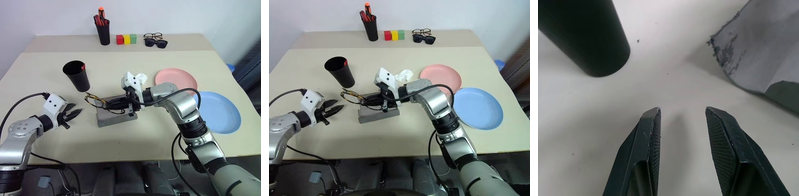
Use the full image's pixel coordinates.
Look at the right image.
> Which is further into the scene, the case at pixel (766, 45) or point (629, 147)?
The case at pixel (766, 45)
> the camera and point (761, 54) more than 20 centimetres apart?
No
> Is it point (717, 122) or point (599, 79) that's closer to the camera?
Point (717, 122)
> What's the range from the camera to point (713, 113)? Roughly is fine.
9 centimetres
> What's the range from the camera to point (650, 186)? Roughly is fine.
6 centimetres
